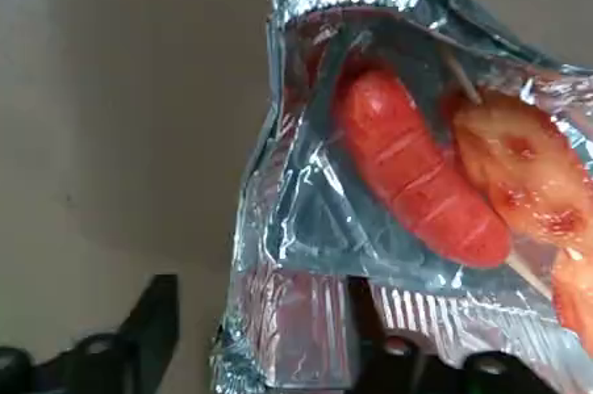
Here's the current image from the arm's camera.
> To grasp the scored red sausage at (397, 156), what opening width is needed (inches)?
1.1in
